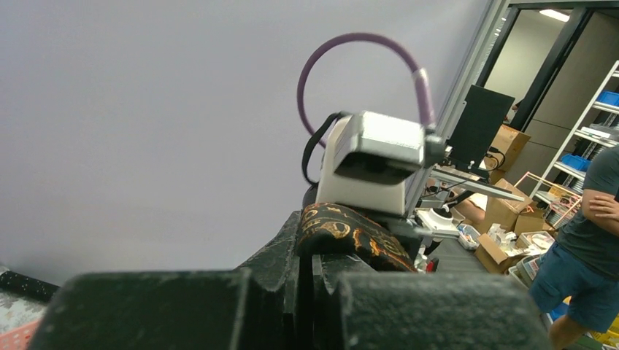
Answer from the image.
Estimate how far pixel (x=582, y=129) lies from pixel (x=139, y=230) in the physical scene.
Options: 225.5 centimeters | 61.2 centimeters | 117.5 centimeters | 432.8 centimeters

432.8 centimeters

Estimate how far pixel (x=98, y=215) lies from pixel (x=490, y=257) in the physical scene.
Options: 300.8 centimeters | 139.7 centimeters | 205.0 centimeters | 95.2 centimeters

300.8 centimeters

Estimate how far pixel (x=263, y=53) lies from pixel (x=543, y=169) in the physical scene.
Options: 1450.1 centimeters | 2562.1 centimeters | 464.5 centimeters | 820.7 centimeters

464.5 centimeters

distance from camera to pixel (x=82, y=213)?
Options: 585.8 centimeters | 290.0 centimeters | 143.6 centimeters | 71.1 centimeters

71.1 centimeters

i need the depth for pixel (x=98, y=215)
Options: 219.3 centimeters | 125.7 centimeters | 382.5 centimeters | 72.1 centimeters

72.1 centimeters

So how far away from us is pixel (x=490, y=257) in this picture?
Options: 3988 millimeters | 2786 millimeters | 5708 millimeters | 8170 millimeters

2786 millimeters

